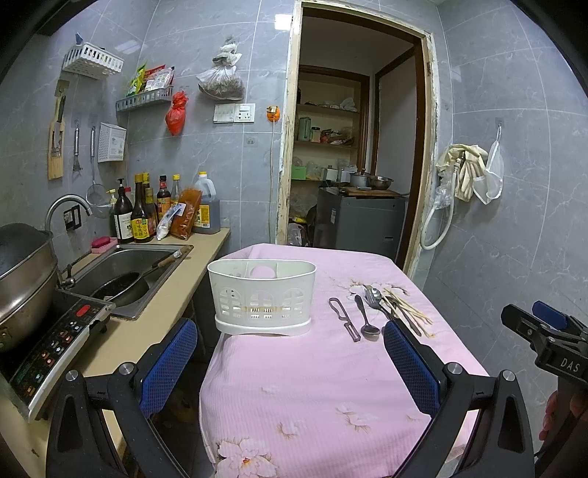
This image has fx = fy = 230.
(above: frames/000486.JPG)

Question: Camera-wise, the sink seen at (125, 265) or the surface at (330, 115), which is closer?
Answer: The sink seen at (125, 265)

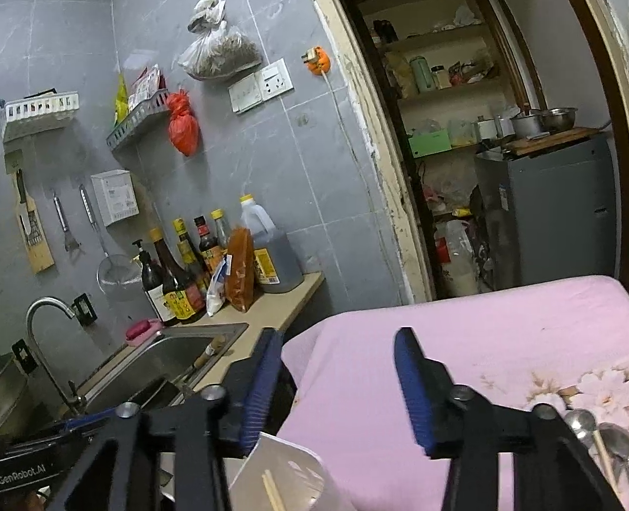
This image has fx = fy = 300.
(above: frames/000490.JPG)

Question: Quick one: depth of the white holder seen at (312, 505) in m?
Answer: 0.113 m

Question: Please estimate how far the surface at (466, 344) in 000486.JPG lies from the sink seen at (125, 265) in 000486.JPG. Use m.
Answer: 1.472 m

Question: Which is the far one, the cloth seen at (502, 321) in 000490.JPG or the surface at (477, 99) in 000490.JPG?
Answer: The surface at (477, 99) in 000490.JPG

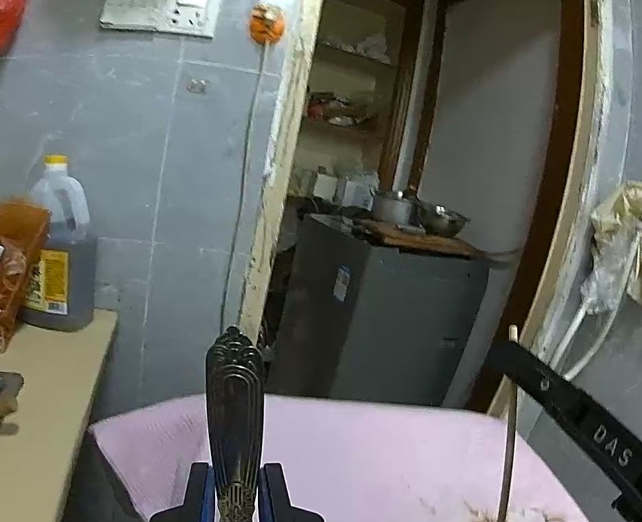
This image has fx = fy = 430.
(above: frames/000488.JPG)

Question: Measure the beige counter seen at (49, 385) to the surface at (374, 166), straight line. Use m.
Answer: 1.908 m

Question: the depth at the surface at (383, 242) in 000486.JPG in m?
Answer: 1.476 m

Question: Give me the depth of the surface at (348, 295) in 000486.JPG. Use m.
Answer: 0.555 m

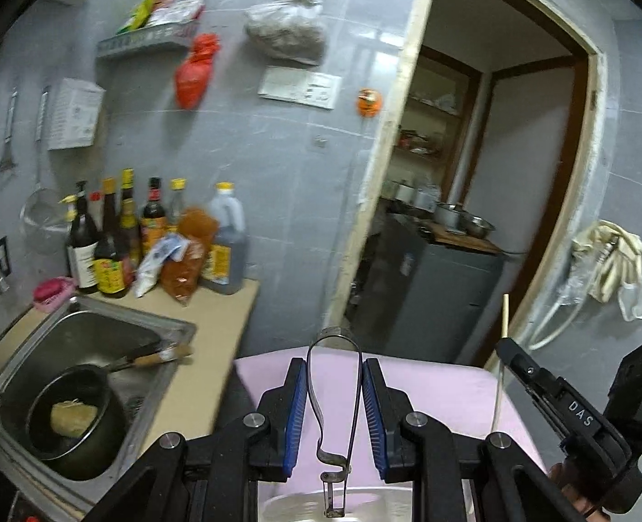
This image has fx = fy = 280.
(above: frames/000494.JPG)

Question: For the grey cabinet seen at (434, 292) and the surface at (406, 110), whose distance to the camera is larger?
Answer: The surface at (406, 110)

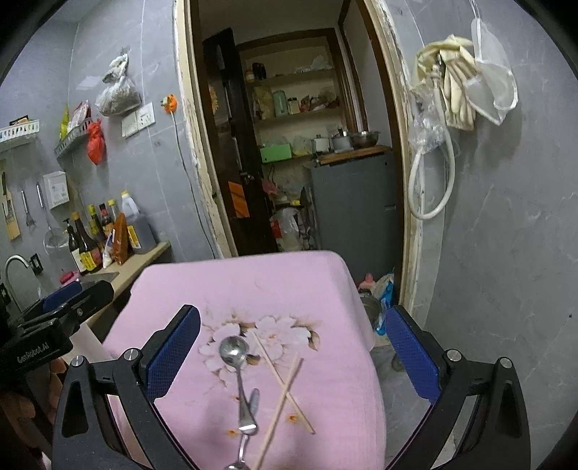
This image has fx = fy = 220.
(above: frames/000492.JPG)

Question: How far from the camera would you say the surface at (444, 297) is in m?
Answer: 0.711 m

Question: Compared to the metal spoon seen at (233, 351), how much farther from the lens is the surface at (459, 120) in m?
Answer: 0.097 m

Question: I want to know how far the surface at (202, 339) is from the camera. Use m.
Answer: 0.321 m

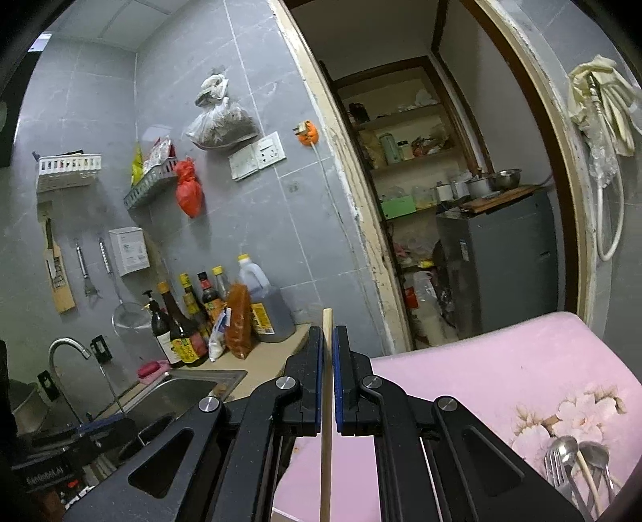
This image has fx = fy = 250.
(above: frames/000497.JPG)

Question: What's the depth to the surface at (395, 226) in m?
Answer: 1.879 m

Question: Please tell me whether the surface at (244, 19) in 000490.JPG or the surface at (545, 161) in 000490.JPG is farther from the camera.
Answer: The surface at (545, 161) in 000490.JPG

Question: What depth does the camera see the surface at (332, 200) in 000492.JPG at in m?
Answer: 1.066 m

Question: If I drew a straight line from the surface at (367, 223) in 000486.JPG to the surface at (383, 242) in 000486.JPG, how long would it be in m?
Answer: 0.200 m

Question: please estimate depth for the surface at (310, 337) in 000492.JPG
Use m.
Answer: 0.292 m

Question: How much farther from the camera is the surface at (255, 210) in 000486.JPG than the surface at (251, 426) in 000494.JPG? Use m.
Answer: 0.893 m

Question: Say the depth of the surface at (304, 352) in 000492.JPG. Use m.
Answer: 0.271 m

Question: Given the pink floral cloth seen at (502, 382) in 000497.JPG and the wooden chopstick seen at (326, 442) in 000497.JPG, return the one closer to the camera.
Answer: The wooden chopstick

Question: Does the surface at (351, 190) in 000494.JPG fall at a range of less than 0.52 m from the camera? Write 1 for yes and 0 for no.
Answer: 0

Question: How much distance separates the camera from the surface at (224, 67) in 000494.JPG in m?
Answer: 0.529 m

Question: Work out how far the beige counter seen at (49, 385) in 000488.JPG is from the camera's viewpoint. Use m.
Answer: 0.398 m

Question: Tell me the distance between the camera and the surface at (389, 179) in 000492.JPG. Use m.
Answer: 1.030 m

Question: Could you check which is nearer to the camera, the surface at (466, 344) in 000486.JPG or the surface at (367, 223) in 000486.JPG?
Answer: The surface at (466, 344) in 000486.JPG

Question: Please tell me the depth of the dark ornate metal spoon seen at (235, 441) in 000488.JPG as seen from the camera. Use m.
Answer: 0.105 m

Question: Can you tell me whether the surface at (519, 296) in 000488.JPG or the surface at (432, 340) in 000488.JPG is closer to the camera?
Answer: The surface at (519, 296) in 000488.JPG

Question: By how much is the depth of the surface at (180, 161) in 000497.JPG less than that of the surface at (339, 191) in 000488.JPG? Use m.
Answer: 1.334 m

